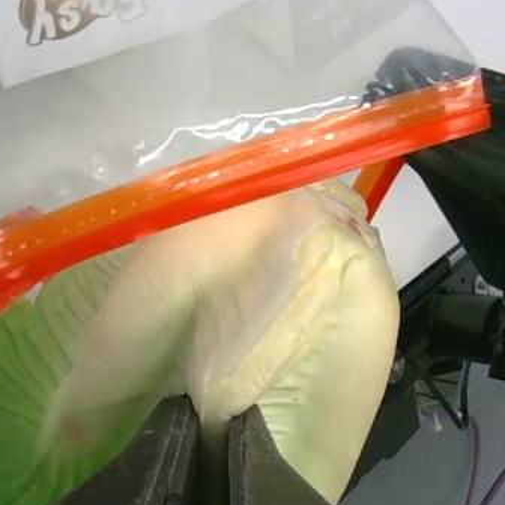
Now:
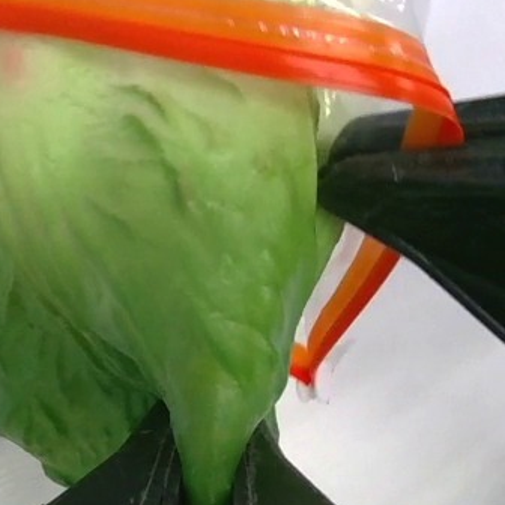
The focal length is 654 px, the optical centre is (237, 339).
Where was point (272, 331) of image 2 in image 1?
moved
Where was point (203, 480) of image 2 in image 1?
on the gripper
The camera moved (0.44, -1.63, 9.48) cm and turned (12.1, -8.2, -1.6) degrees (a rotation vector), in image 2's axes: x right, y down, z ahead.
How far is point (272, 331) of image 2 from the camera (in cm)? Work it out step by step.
Match in image 1: it moved, so can't triangulate
Depth by eye ≈ 10.9 cm
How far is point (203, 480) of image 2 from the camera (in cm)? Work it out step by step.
Match in image 1: it moves with the camera, so can't triangulate
Depth by eye ≈ 10.2 cm
